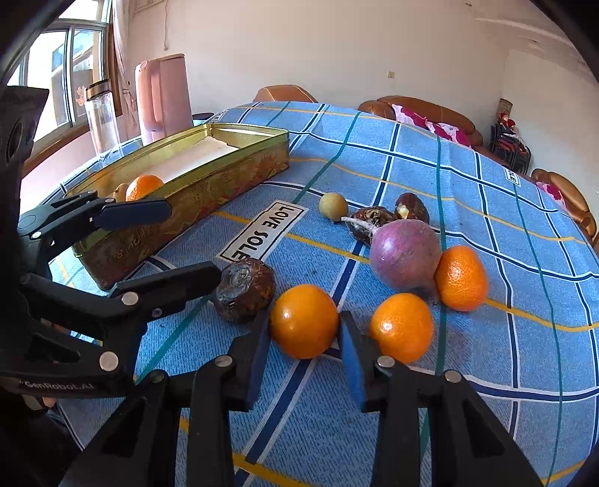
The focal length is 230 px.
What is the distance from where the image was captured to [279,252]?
178 mm

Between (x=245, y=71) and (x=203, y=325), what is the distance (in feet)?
8.543

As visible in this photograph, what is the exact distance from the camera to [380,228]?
15.1 centimetres

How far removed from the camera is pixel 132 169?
26.5cm

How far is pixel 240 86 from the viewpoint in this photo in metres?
1.859

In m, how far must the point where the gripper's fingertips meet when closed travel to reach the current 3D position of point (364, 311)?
0.041

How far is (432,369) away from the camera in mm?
109

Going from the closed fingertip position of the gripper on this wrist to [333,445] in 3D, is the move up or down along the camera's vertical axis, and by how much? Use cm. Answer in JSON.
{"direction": "down", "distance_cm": 5.5}

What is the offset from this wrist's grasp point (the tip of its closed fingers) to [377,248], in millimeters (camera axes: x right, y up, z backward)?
(47, 42, -14)

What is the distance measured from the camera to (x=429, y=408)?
61mm

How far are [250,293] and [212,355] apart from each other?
1.72 inches

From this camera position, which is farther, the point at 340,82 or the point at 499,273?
the point at 340,82

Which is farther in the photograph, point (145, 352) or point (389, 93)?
point (389, 93)

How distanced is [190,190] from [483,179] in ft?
1.331

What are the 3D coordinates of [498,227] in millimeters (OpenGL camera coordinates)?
(257, 40, -217)

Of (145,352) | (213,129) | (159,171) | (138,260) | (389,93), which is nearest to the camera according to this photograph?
(145,352)

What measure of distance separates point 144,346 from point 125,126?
2502 mm

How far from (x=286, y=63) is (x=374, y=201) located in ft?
8.196

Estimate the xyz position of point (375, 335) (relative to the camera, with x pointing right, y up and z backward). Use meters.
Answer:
(0.038, -0.040, -0.111)

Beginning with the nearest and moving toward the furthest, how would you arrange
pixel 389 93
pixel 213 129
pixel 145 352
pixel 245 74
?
pixel 145 352 < pixel 213 129 < pixel 245 74 < pixel 389 93

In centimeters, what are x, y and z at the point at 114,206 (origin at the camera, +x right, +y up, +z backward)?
(-12.0, 3.3, -10.9)

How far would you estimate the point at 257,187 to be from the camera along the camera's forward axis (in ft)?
0.844

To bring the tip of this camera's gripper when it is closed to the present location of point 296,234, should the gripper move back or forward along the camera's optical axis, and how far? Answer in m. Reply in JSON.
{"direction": "forward", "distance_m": 0.065}

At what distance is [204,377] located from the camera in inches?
2.60

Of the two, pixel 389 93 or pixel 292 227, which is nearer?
pixel 292 227

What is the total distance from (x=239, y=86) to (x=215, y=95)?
0.279 metres

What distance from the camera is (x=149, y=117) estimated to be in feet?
1.031
